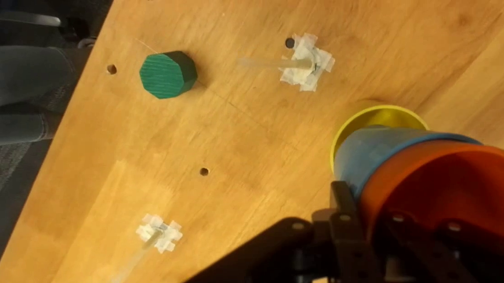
d(the green block near (168, 73), the blue cup near (376, 141)) = 19 centimetres
the green block width (real) = 5 centimetres
depth to the orange-red cup near (446, 180) = 19 centimetres
closer to viewer the green block vs the blue cup near (376, 141) = the blue cup
